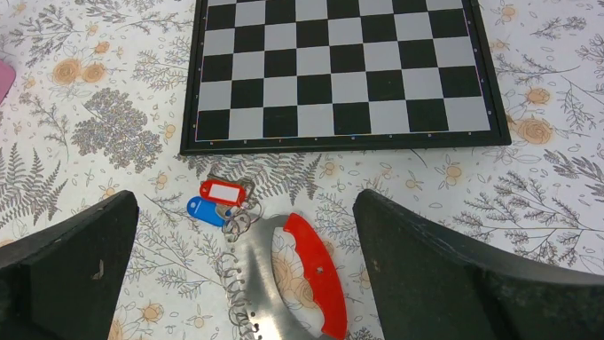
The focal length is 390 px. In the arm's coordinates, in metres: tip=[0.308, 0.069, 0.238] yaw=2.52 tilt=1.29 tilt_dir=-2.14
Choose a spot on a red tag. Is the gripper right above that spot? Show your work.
Red tag: pixel (223, 193)
Where the gripper would land: (292, 267)
Offset right in the picture ~ -0.066 m
Offset up in the picture ~ 0.075 m
Picture right, in the arm's axes = (cos(yaw), sin(yaw)) = (cos(2.52), sin(2.52)) = (-0.813, 0.582)
Picture up, in the arm's axes = (-sin(yaw), cos(yaw)) = (-0.582, -0.813)
Move = offset right * picture right + offset up * picture up = -0.066 * (-0.813, 0.582) + 0.075 * (-0.582, -0.813) = (0.010, -0.099) m
New position = tip + move = (0.308, 0.069) + (0.010, -0.099) = (0.318, -0.030) m
Distance to move = sqrt(0.010**2 + (-0.099)**2) = 0.100 m
Lined up (within 0.02 m)? 0.100 >= 0.02, so no
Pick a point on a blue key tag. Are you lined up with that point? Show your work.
Blue key tag: pixel (200, 208)
Where the gripper would land: (292, 267)
Offset right in the picture ~ -0.091 m
Offset up in the picture ~ 0.060 m
Picture right, in the arm's axes = (cos(yaw), sin(yaw)) = (cos(2.52), sin(2.52)) = (-0.813, 0.582)
Picture up, in the arm's axes = (-sin(yaw), cos(yaw)) = (-0.582, -0.813)
Move = offset right * picture right + offset up * picture up = -0.091 * (-0.813, 0.582) + 0.060 * (-0.582, -0.813) = (0.039, -0.102) m
New position = tip + move = (0.308, 0.069) + (0.039, -0.102) = (0.347, -0.033) m
Distance to move = sqrt(0.039**2 + (-0.102)**2) = 0.109 m
Lined up (within 0.02 m)? 0.109 >= 0.02, so no
